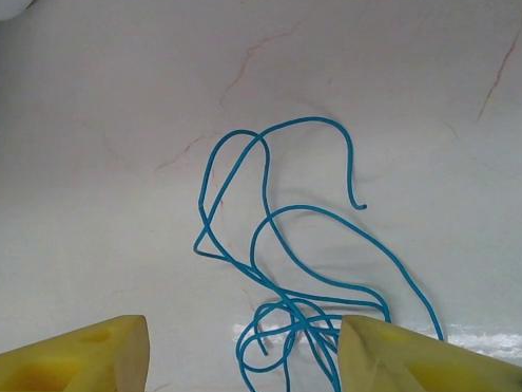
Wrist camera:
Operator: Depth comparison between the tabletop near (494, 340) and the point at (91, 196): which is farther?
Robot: point at (91, 196)
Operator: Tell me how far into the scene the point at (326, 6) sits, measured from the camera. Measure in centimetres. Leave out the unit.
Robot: 17.9
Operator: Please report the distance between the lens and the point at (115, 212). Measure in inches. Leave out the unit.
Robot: 9.9
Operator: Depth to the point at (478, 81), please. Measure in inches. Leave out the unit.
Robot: 6.3
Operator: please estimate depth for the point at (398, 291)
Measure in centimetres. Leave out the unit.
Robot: 18.4
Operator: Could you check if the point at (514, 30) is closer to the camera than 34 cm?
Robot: Yes
